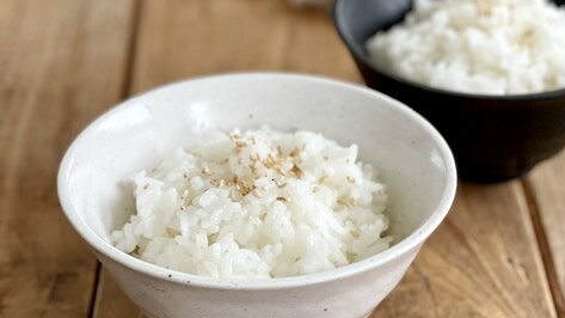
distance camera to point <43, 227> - 600 millimeters
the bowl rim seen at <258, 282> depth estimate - 472 millimeters
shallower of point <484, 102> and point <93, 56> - point <484, 102>
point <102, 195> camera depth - 531 millimeters
